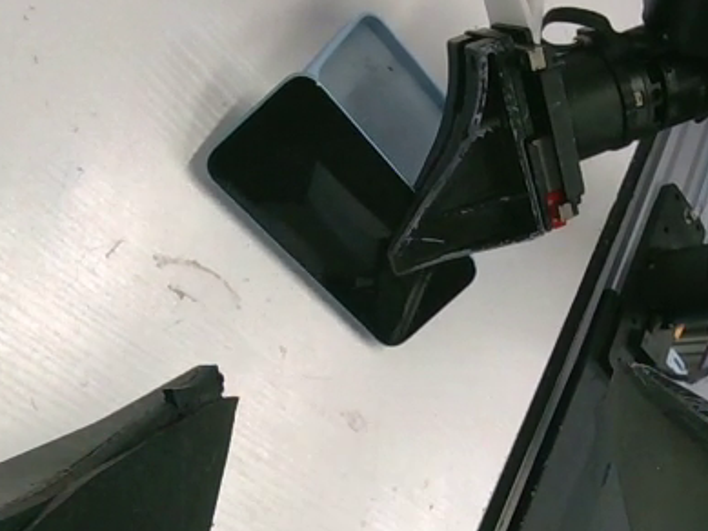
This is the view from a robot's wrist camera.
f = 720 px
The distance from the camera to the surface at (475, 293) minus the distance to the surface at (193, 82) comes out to 9.2 cm.
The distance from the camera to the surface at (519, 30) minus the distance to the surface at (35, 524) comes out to 27.4 cm.
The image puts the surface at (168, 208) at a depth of 35.8 cm.
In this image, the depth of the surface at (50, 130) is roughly 33.2 cm.
